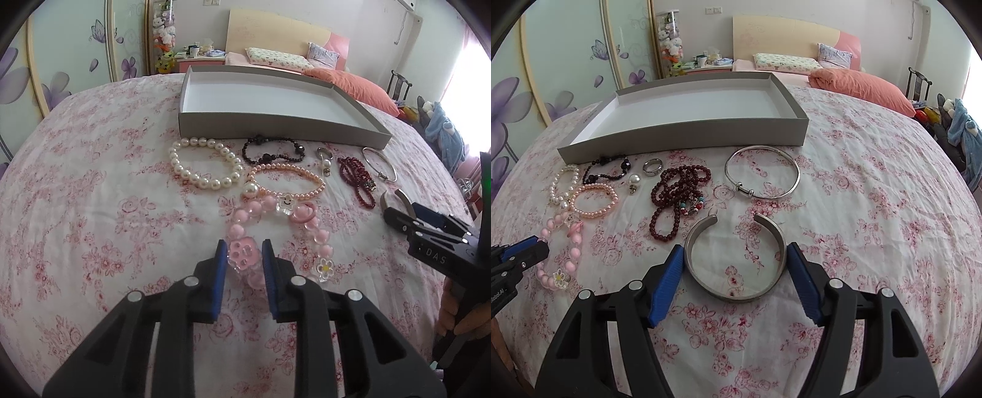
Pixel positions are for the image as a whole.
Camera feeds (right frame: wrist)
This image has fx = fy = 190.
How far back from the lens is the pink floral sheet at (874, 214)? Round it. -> 0.14 metres
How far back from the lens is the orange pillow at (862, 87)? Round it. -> 0.78 metres
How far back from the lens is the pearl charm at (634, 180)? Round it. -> 0.16 metres
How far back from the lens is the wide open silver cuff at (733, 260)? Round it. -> 0.12 metres
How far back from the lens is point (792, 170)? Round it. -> 0.17 metres
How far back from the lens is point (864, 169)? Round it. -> 0.17 metres
